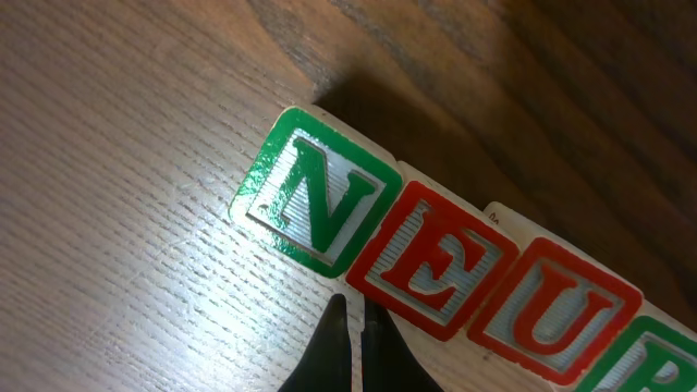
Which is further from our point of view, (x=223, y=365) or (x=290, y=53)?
(x=223, y=365)

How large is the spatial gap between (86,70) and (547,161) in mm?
137

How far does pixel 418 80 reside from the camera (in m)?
0.099

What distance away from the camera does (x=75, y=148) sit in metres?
0.109

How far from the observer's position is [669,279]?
107 millimetres

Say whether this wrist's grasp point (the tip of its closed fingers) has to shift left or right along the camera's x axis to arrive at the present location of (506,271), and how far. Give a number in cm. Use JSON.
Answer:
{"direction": "right", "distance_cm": 3.6}

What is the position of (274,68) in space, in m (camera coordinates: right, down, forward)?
(-0.020, -0.036, 0.100)

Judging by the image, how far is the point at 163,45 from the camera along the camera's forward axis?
3.95 inches

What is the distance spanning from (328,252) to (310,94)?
0.047 meters

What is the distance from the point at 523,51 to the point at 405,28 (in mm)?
33

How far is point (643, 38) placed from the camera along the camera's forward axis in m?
0.093

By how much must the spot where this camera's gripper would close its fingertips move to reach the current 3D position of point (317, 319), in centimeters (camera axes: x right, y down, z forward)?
(-0.9, 0.7, 2.3)

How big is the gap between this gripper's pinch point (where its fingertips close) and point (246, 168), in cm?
5.3

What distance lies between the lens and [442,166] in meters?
0.104

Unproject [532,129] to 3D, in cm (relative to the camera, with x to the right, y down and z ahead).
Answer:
(5.3, -1.9, 10.0)

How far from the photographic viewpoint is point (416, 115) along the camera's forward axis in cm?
10.1

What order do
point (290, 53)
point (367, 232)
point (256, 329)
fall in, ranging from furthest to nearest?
point (256, 329) > point (290, 53) > point (367, 232)

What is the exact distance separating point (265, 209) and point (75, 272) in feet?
0.287

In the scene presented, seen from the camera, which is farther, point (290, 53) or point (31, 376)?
point (31, 376)

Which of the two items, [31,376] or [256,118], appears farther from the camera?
[31,376]

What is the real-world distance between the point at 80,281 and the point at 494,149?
141 millimetres

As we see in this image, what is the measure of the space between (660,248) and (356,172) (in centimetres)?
10.0

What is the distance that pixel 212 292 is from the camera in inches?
4.63

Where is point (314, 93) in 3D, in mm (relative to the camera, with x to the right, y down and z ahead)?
(-9, -29, 101)

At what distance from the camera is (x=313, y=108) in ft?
0.333

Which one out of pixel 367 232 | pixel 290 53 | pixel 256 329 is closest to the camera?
pixel 367 232

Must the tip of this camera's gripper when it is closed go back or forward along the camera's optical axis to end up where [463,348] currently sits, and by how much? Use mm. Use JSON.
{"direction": "forward", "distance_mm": 22}
